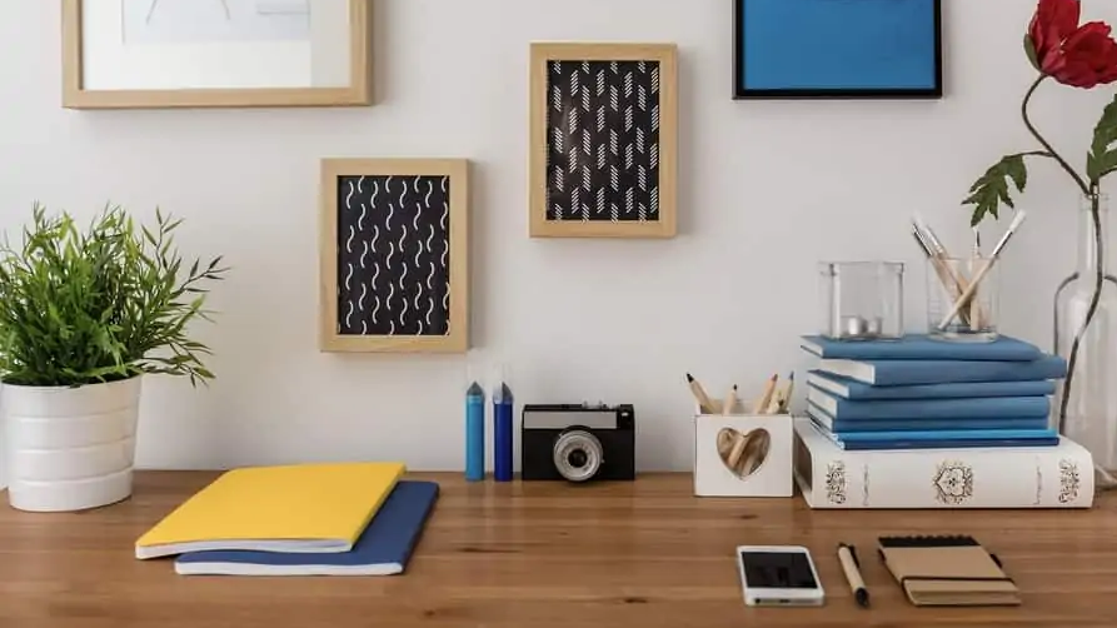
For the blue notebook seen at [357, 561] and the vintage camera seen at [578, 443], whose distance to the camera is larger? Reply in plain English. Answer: Depth comparison of the blue notebook seen at [357, 561] and the vintage camera seen at [578, 443]: the farther is the vintage camera.
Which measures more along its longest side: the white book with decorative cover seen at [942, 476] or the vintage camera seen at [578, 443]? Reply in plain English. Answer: Judging true size, the larger of the white book with decorative cover seen at [942, 476] and the vintage camera seen at [578, 443] is the white book with decorative cover.
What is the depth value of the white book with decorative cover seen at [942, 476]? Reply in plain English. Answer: The white book with decorative cover seen at [942, 476] has a depth from the camera of 1.55 metres.
